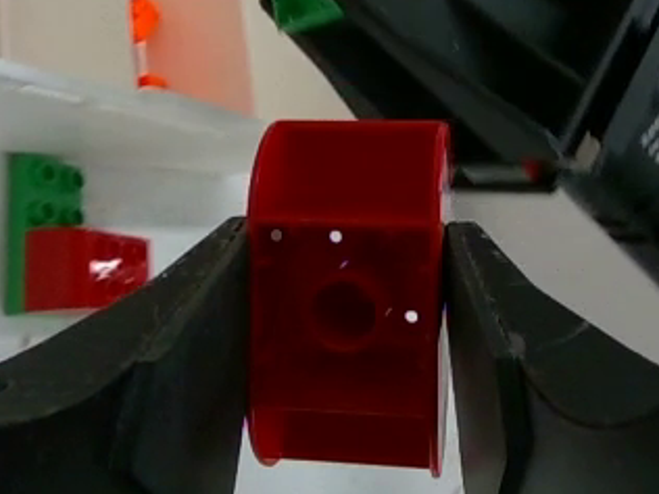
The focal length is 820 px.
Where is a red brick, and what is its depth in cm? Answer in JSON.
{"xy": [347, 334], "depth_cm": 12.9}
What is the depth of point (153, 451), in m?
0.076
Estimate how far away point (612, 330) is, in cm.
81.8
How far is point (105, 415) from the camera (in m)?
0.066
